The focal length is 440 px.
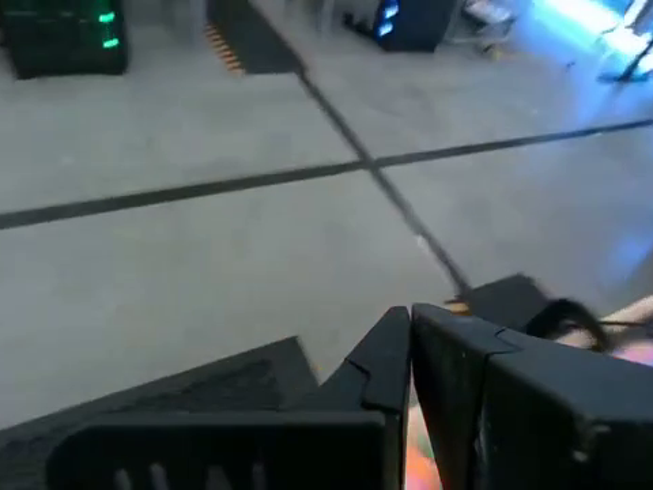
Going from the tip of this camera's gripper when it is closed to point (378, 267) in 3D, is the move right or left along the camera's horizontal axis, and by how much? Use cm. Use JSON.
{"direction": "right", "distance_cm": 18.9}

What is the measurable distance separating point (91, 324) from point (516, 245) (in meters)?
1.70

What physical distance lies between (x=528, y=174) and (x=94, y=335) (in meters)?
2.21

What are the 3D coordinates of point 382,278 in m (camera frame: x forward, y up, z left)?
(1.697, -0.129, -0.221)

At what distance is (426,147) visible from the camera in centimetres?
239.2

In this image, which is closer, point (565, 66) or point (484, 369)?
point (484, 369)

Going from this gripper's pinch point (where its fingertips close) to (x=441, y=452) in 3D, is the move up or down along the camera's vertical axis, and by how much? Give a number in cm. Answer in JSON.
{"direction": "down", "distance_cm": 1.8}

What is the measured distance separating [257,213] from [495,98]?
2.09 meters

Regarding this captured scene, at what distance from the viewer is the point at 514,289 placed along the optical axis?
1.74 m

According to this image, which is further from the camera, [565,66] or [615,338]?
[565,66]

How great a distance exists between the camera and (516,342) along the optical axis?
6.9 centimetres

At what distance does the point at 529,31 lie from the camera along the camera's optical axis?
409.7 cm

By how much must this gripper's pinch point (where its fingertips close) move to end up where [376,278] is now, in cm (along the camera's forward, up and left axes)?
(158.3, -10.9, -17.4)

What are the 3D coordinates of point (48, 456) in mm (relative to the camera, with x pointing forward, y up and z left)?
(634, -291, 380)

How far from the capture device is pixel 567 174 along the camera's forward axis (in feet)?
8.16

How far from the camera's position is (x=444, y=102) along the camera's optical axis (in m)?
2.80

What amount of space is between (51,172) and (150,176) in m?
0.35

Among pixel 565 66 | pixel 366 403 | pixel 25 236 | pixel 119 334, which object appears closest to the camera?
pixel 366 403

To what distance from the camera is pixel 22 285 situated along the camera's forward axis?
1.43 meters

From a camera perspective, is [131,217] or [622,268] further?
[622,268]

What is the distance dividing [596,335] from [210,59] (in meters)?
2.56

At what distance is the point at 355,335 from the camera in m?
1.50

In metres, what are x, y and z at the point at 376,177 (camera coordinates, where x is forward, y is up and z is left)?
(2.127, 0.325, -0.244)

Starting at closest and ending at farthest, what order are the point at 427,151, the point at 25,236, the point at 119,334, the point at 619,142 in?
the point at 119,334 < the point at 25,236 < the point at 427,151 < the point at 619,142

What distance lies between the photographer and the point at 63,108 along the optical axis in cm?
205.1

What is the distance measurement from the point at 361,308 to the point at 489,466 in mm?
1547

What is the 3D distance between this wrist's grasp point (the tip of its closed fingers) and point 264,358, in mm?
711
